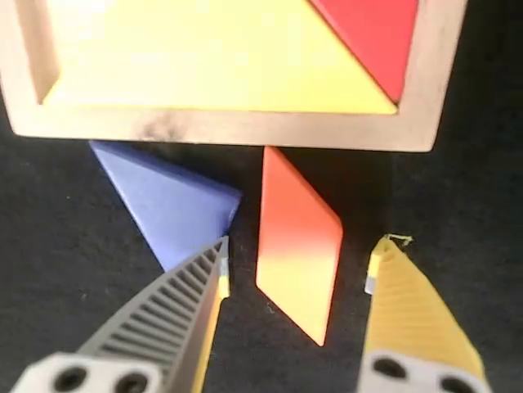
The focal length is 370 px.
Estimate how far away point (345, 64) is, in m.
0.10
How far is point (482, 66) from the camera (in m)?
0.10
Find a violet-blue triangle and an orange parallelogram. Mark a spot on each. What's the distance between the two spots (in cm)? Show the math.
Violet-blue triangle: at (167, 201), depth ~ 12.4 cm
Orange parallelogram: at (298, 246), depth ~ 12.1 cm
Difference across the image ~ 4.6 cm
Depth difference = 12.4 - 12.1 = 0.3 cm
Straight-line distance = sqrt(difference across the image**2 + depth difference**2) = sqrt(4.6**2 + 0.3**2) = 4.6 cm
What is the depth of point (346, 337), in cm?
14.0
